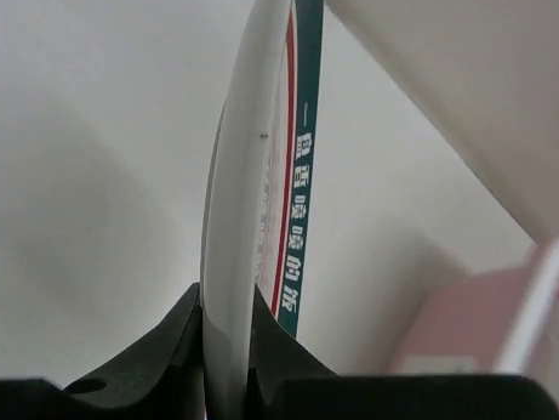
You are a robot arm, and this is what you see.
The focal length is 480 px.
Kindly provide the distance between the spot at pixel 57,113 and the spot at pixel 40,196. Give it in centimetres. 6.9 centimeters
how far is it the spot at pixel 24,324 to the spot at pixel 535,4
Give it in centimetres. 46.6 centimeters
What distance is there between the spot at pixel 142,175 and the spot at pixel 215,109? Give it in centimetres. 9.1 centimeters
